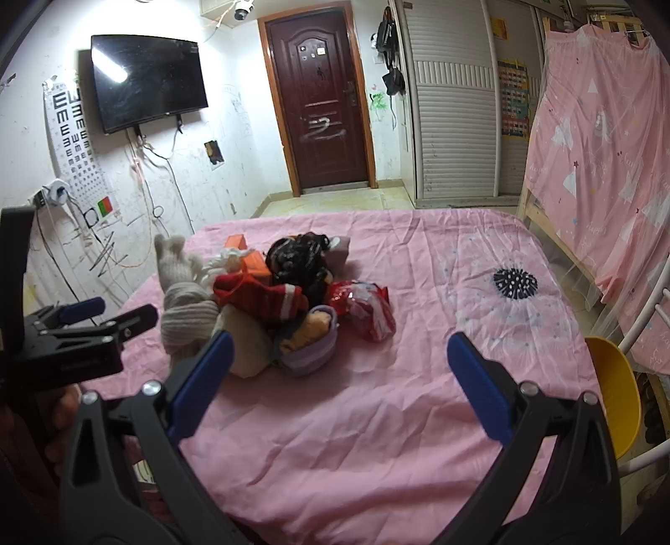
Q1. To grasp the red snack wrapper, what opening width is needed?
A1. Around 1.6 inches across.

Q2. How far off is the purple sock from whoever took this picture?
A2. 7.0 inches from the camera.

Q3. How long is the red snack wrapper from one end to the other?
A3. It's 2.6 inches long.

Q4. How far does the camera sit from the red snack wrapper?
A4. Its depth is about 8.0 inches.

